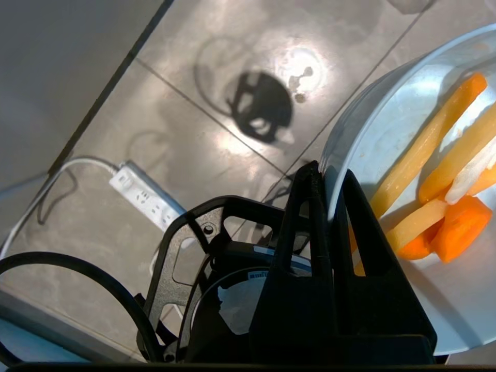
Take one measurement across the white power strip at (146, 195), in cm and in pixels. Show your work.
Real size ≈ 6.1 cm
Endpoints: (136, 207), (156, 184)
Apparent size = √((156 - 136)² + (207 - 184)²) = 30 px
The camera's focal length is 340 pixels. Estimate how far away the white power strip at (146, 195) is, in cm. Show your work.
Distance from the camera = focal length × real size / apparent size = 340 × 6.1 / 30 = 69.1 cm
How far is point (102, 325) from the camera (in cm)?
80.2
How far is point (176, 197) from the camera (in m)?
0.715
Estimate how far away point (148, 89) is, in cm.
64.3
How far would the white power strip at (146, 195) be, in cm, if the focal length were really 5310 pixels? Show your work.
Distance from the camera = focal length × real size / apparent size = 5310 × 6.1 / 30 = 1079.7 cm
